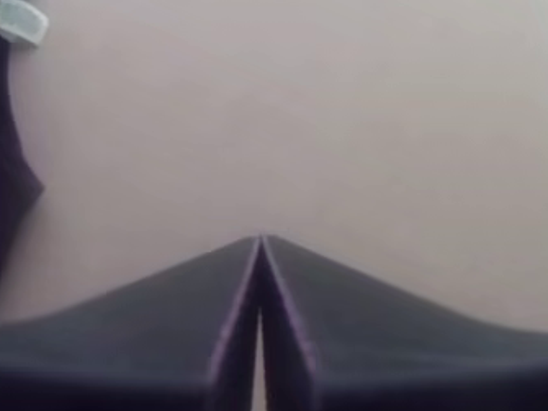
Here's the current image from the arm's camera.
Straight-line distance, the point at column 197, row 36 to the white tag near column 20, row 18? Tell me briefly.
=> 3.1 in
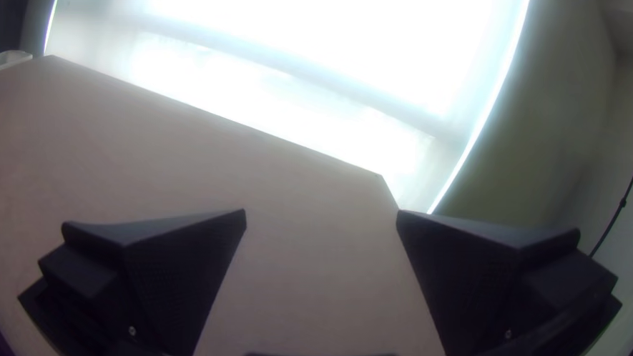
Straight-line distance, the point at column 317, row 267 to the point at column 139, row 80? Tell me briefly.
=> 30.1 in
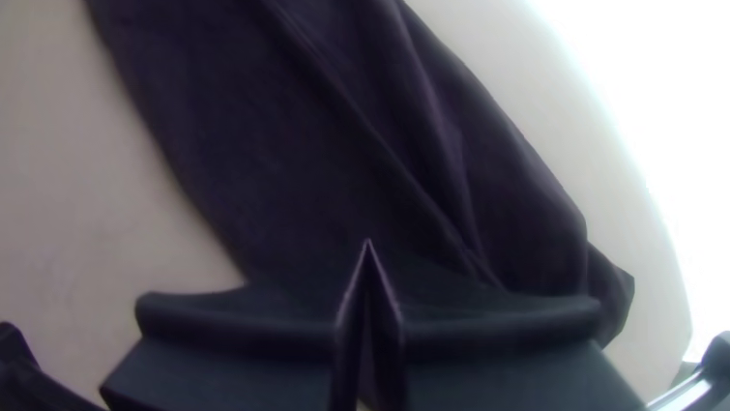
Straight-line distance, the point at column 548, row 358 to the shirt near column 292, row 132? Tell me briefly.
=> 7.6 in
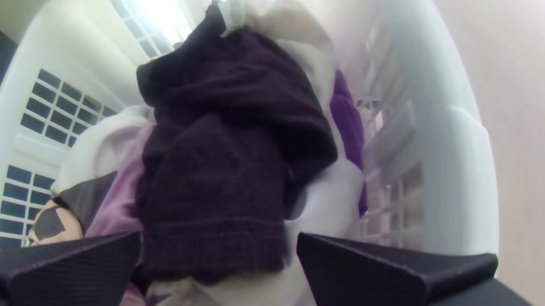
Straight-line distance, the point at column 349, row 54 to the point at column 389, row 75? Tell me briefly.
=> 3.9 in
